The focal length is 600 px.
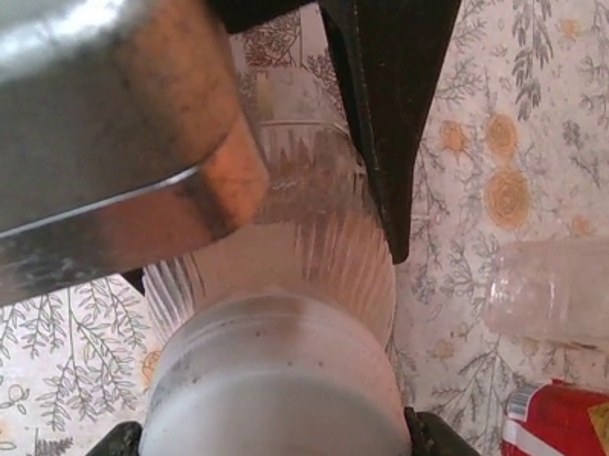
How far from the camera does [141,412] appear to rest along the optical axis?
269mm

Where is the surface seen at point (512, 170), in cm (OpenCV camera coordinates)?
(13.2, -3.7, 39.1)

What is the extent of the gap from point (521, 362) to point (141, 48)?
0.39 metres

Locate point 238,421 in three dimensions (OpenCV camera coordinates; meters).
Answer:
(-0.008, 0.025, 0.075)

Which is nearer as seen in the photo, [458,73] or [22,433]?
[22,433]

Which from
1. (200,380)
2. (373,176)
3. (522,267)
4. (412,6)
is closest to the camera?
(200,380)

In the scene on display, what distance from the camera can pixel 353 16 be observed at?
9.6 centimetres

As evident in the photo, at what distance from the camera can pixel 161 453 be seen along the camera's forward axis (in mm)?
77

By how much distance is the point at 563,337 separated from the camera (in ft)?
1.06

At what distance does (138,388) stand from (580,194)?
32.0 cm

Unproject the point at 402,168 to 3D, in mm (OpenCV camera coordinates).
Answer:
(20, -12, 124)

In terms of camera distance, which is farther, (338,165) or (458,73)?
(458,73)

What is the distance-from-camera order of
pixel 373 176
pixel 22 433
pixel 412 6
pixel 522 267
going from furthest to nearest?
pixel 522 267
pixel 22 433
pixel 373 176
pixel 412 6

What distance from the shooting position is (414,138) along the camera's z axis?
0.389ft

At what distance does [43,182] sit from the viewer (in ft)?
0.13

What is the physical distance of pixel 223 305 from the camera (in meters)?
0.09

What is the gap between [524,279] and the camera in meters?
0.35

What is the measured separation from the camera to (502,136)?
0.39 metres

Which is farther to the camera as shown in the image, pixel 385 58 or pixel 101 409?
pixel 101 409

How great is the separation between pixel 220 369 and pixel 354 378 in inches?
0.72

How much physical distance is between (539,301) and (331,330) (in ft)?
0.91

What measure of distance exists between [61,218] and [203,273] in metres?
0.08
